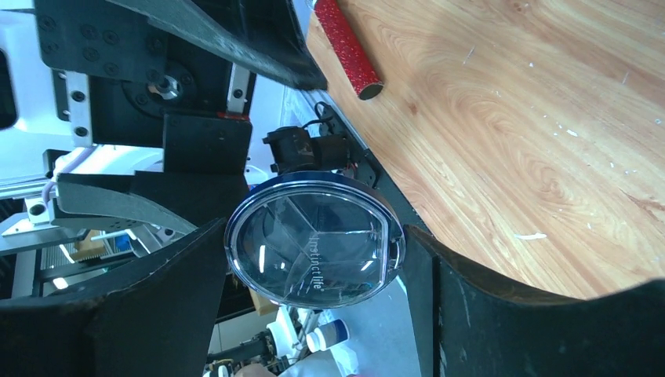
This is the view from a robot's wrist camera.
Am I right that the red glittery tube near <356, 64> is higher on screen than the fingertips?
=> Yes
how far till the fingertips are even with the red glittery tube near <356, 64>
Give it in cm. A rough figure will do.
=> 37 centimeters
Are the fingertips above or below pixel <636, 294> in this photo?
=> Above
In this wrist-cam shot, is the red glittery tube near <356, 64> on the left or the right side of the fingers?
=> Right
